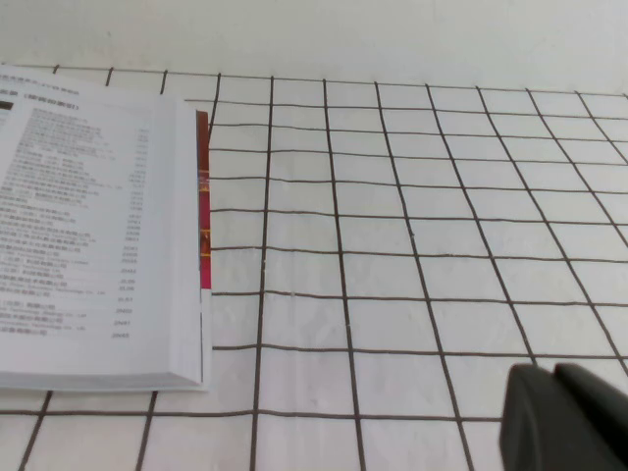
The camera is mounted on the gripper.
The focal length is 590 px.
In camera coordinates, the spot at pixel <52, 285> has a depth of 12.8 in.
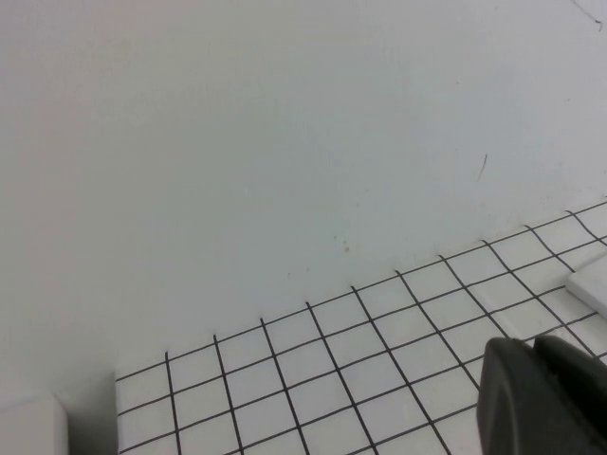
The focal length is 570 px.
In camera coordinates, the spot at pixel <469, 160> has a depth of 22.4 in.
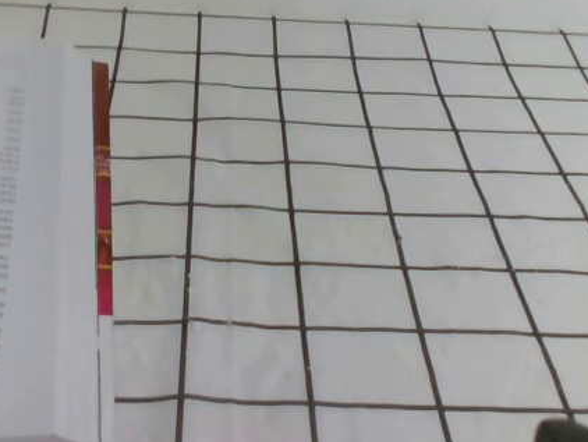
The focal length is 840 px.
In camera coordinates, the spot at pixel <525, 6> has a depth of 23.7 in.
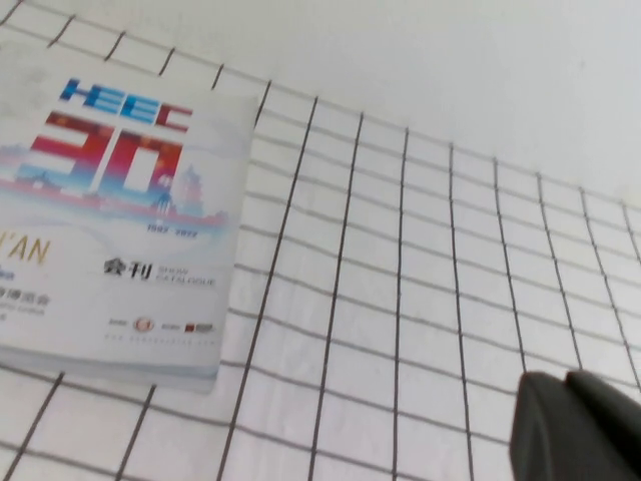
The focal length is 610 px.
In camera coordinates, the spot at pixel <144, 463> has a depth of 12.5 in.
